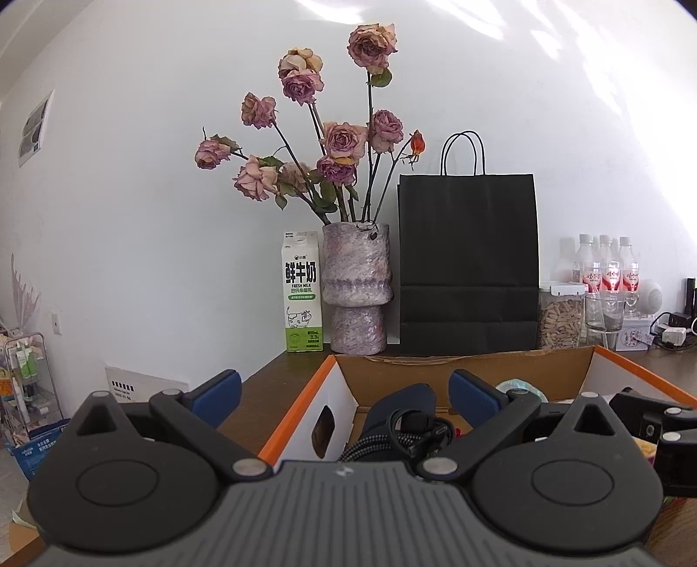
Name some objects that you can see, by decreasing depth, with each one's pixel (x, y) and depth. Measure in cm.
- milk carton: [302, 316], 62.2 cm
- dried pink rose: [289, 173], 59.2 cm
- stone flower vase: [356, 274], 56.7 cm
- clear bottle: [586, 269], 54.0 cm
- black paper bag: [469, 270], 53.8 cm
- clear bottle: [610, 266], 53.0 cm
- dried pink rose: [209, 154], 51.8 cm
- clear plastic food container: [561, 304], 50.3 cm
- dried pink rose: [256, 112], 48.9 cm
- drinking glass: [604, 313], 48.3 cm
- dried pink rose: [335, 172], 48.0 cm
- dried pink rose: [253, 180], 47.8 cm
- dried pink rose: [387, 130], 47.0 cm
- dried pink rose: [346, 140], 45.6 cm
- dried pink rose: [296, 58], 44.1 cm
- dried pink rose: [300, 86], 41.4 cm
- dried pink rose: [370, 46], 35.5 cm
- orange and white cardboard box: [329, 413], 27.9 cm

